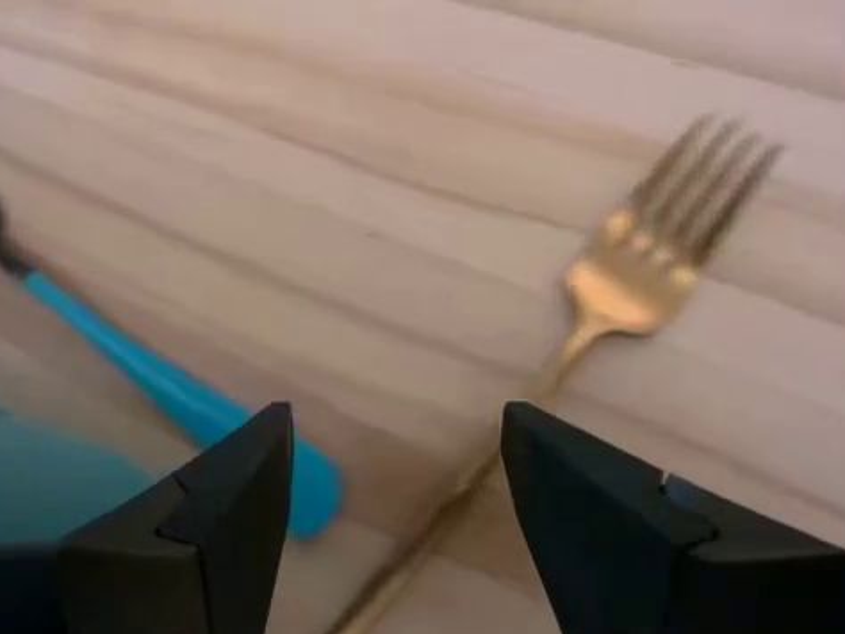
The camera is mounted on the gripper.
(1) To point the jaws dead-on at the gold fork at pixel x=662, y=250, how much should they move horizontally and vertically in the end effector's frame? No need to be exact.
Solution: 6 cm right, then 2 cm up
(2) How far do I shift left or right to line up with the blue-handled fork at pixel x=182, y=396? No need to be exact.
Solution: 6 cm left
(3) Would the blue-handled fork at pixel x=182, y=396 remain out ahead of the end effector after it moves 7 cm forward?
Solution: no
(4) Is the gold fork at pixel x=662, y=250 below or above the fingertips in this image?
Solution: above
